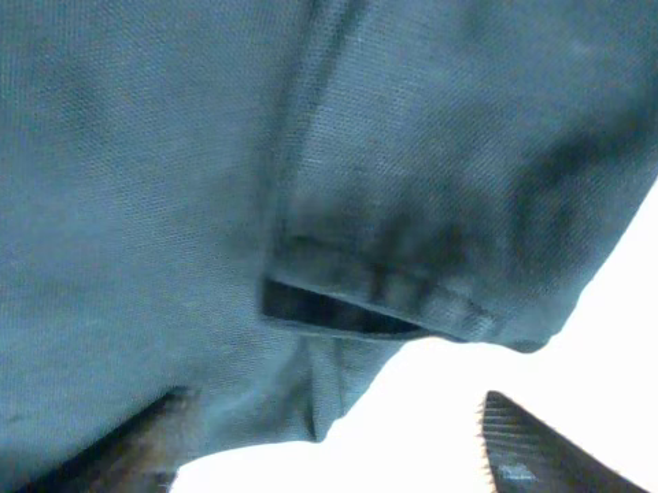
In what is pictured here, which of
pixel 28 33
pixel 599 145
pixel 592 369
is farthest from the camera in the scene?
pixel 592 369

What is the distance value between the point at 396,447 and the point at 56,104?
0.156 meters

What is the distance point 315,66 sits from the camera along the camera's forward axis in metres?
0.095

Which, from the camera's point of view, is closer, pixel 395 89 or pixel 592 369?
pixel 395 89

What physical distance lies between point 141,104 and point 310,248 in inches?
2.01

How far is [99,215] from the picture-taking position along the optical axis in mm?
106

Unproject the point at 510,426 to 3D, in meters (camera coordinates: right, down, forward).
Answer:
(0.031, 0.031, 0.076)

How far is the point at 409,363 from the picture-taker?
14.7 centimetres

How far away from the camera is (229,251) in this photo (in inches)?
4.56

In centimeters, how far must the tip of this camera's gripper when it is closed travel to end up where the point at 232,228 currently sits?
5.0

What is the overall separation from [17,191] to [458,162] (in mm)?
103

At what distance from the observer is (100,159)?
0.099m

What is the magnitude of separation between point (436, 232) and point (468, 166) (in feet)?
0.061

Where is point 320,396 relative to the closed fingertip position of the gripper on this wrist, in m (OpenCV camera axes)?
(-0.004, 0.014, 0.048)

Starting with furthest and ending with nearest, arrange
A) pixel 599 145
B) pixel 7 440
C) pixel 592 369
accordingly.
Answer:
pixel 592 369 → pixel 7 440 → pixel 599 145

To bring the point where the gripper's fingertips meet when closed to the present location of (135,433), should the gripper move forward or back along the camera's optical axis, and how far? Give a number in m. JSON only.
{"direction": "back", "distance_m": 0.026}

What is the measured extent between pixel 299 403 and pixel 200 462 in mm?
45

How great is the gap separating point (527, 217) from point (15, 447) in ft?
0.554

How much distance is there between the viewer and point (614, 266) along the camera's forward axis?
0.449 ft

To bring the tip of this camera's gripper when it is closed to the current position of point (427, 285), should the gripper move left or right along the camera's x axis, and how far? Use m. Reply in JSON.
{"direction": "right", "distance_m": 0.024}

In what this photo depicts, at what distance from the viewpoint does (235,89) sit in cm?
9.6

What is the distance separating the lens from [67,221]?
0.348ft

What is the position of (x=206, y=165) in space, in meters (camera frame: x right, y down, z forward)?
(-0.028, -0.019, 0.104)

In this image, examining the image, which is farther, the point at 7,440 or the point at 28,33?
the point at 7,440

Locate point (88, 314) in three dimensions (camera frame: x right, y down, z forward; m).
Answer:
(-0.064, 0.018, 0.120)

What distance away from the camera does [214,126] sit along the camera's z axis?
0.099 metres
